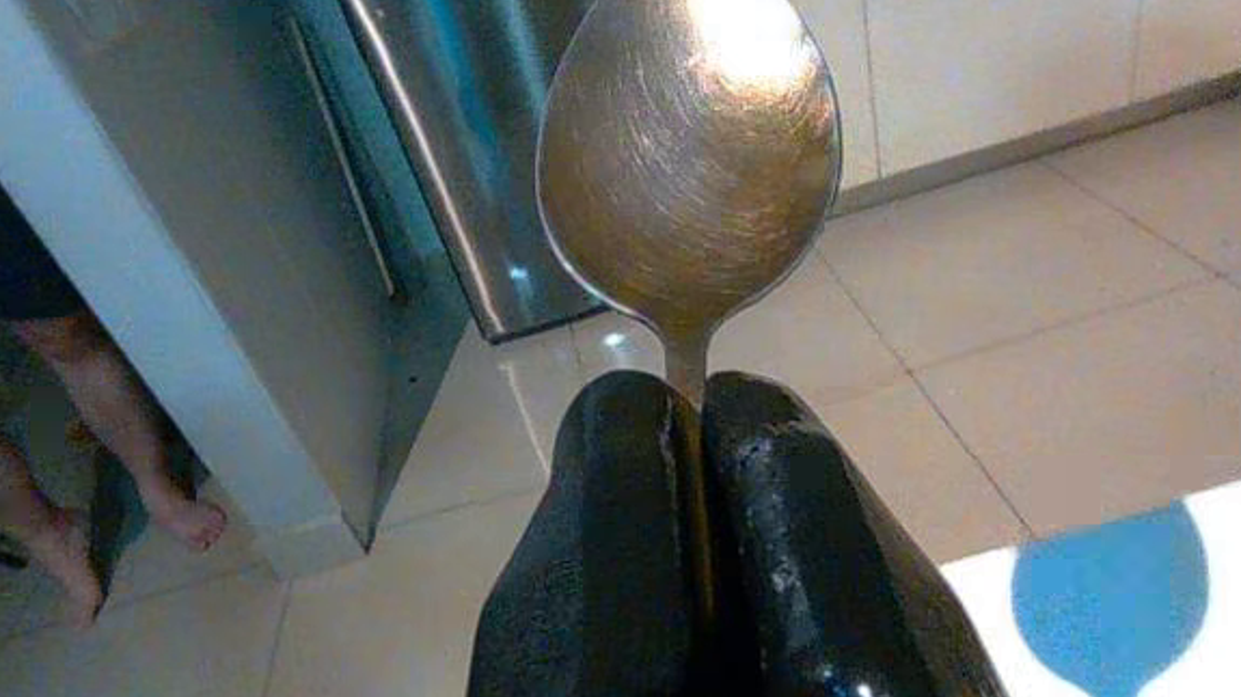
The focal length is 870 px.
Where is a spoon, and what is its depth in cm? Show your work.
Pixel: (687, 137)
Edges: (556, 73), (810, 245)
Size in pixels = √((810 − 556)² + (245 − 73)²) = 307 px
True size ≈ 4.5 cm
Depth = focal length × true size / size in pixels = 870 × 4.5 / 307 = 12.8 cm
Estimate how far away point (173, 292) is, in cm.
103.2
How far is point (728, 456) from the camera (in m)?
0.08
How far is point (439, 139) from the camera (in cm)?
131.7
